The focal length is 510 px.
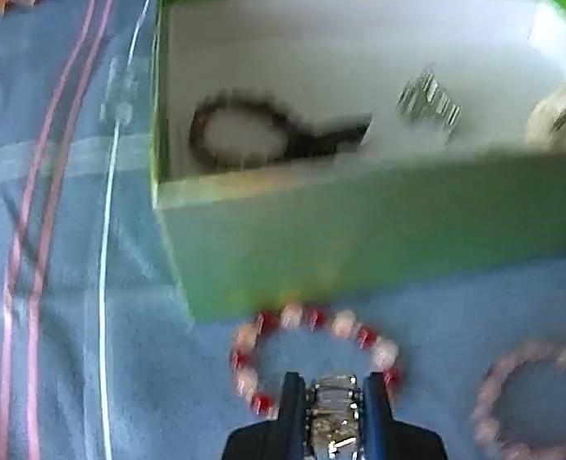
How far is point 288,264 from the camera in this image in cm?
17.1

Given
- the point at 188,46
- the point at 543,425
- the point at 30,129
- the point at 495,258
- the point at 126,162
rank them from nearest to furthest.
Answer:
the point at 543,425 < the point at 495,258 < the point at 126,162 < the point at 30,129 < the point at 188,46

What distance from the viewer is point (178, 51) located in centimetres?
30.8

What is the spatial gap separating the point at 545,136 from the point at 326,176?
0.153m

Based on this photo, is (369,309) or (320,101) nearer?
(369,309)

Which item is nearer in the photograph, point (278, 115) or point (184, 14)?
point (278, 115)

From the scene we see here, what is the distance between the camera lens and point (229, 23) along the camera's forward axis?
0.992 ft

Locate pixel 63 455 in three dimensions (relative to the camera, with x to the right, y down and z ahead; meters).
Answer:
(-0.081, 0.079, 0.157)

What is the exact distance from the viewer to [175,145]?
0.247 meters

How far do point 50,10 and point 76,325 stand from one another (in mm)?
299

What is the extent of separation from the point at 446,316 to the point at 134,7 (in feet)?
1.066

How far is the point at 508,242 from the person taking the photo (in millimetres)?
189

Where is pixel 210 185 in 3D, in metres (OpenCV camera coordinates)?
(-0.020, -0.012, 0.138)

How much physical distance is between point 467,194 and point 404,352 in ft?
0.214

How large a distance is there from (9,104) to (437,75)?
0.278 meters

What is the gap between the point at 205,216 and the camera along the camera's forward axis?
0.471 feet

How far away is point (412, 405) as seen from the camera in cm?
17.0

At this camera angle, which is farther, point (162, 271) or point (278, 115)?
point (278, 115)

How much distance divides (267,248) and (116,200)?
0.106 metres

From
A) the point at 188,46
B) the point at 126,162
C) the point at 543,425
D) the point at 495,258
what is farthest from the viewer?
the point at 188,46

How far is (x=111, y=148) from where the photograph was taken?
258 mm

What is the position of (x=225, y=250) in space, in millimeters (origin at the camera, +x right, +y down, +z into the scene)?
(-18, 6, 158)

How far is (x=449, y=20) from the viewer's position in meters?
0.325
